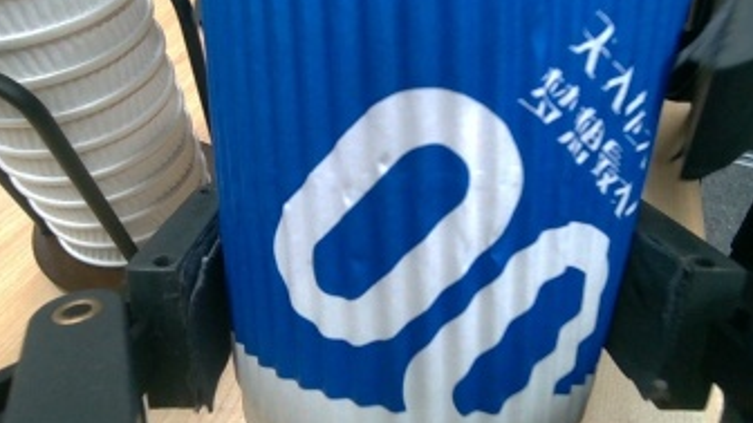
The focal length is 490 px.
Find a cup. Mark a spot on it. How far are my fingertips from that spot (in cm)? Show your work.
Where the fingertips would meet: pixel (396, 213), depth ≈ 11.4 cm
Cup: pixel (442, 45), depth ≈ 4.7 cm
Ahead = object depth - fingertip depth = 4.7 - 11.4 = -6.7 cm
Right of the fingertips ≈ -0.1 cm
Down from the fingertips ≈ -2.1 cm
Distance = √(ahead² + right² + down²) = √((-6.7)² + (-0.1)² + (-2.1)²) = 7.0 cm
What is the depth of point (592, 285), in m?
0.062
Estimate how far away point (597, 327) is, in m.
0.066
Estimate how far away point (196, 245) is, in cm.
7.3
